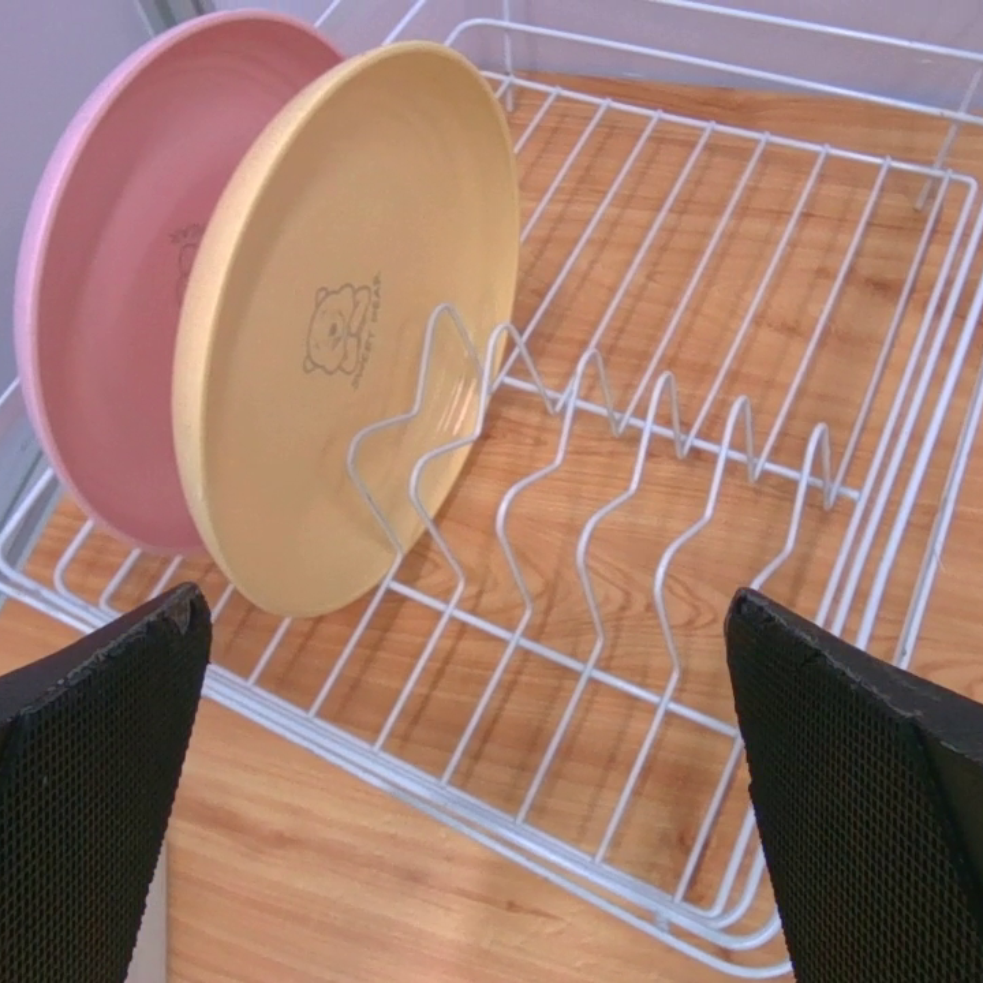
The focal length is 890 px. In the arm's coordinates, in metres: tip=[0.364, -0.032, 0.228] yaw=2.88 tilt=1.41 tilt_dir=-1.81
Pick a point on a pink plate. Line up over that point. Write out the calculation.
Pink plate: pixel (122, 307)
Where the gripper would land: (536, 838)
Gap right in the image ~ -0.127 m
Gap up in the image ~ 0.146 m
Image right, in the arm's axes = (cos(yaw), sin(yaw)) = (cos(2.88), sin(2.88)) = (-0.966, 0.259)
Image up, in the arm's axes = (-sin(yaw), cos(yaw)) = (-0.259, -0.966)
Move = gap right * image right + gap up * image up = -0.127 * (-0.966, 0.259) + 0.146 * (-0.259, -0.966) = (0.085, -0.174) m
Target = tip + move = (0.364, -0.032) + (0.085, -0.174) = (0.449, -0.206) m
Distance to move = sqrt(0.085**2 + (-0.174)**2) = 0.194 m
Already lined up (within 0.02 m)? 0.194 >= 0.02, so no
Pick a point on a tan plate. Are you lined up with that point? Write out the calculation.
Tan plate: pixel (344, 328)
Where the gripper would land: (536, 838)
Gap right in the image ~ -0.058 m
Gap up in the image ~ 0.153 m
Image right, in the arm's axes = (cos(yaw), sin(yaw)) = (cos(2.88), sin(2.88)) = (-0.966, 0.259)
Image up, in the arm's axes = (-sin(yaw), cos(yaw)) = (-0.259, -0.966)
Move = gap right * image right + gap up * image up = -0.058 * (-0.966, 0.259) + 0.153 * (-0.259, -0.966) = (0.016, -0.163) m
Target = tip + move = (0.364, -0.032) + (0.016, -0.163) = (0.380, -0.195) m
Distance to move = sqrt(0.016**2 + (-0.163)**2) = 0.164 m
Lined up (within 0.02 m)? 0.164 >= 0.02, so no
